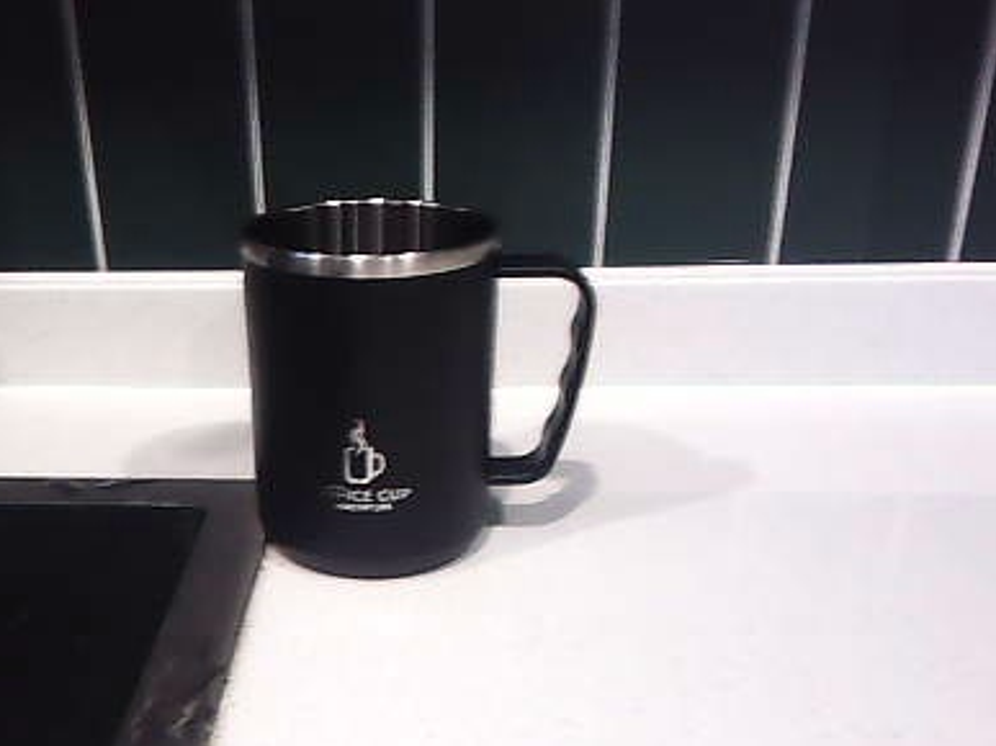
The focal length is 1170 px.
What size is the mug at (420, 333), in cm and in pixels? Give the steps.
Real span ≈ 12.9 cm
Edge pixels: (414, 202), (433, 566)
Span in the image = √((433 - 414)² + (566 - 202)²) = 364 px
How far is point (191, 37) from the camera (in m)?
0.505
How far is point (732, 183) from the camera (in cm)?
51.5
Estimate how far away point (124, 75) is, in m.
0.514
